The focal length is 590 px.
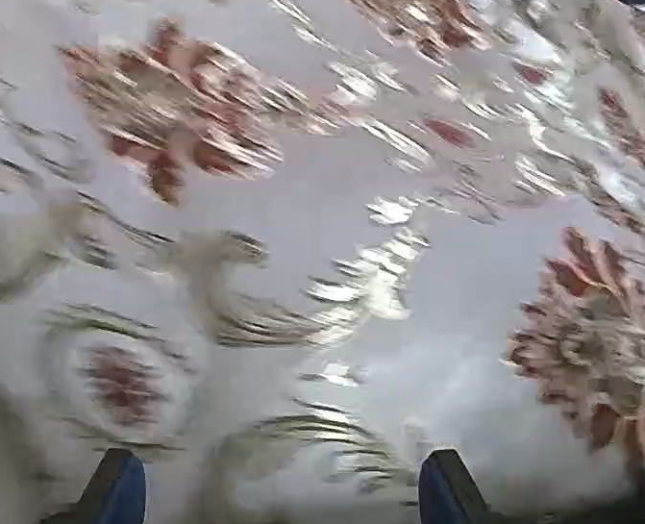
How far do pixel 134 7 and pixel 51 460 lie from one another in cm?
31.1

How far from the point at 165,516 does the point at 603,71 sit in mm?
878

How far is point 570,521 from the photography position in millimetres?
235

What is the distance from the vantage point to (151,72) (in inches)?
13.99

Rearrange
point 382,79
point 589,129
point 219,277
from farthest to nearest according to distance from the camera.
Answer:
point 589,129 > point 382,79 > point 219,277

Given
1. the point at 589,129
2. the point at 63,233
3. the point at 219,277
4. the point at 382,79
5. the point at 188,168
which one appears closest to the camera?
the point at 63,233

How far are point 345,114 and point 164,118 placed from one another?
0.120 m

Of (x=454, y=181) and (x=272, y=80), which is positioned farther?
(x=272, y=80)

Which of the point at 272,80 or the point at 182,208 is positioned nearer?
the point at 182,208

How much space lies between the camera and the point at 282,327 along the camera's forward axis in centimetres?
26.0

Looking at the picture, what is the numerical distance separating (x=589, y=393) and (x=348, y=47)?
1.082 feet

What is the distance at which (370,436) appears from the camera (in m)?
0.242

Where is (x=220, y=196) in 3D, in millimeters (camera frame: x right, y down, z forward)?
(-53, -35, 307)

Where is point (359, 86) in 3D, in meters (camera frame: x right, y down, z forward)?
(0.029, -0.134, 0.437)

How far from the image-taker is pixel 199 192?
0.309m

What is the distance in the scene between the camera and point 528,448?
25.1 centimetres

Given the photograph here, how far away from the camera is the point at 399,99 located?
1.442 ft

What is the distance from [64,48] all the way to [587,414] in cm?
35.3

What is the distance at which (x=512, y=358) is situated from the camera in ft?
0.875

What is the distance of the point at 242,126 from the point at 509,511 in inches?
10.29

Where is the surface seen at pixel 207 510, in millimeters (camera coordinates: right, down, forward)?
(-47, 102, 226)

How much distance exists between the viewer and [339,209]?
0.303 metres
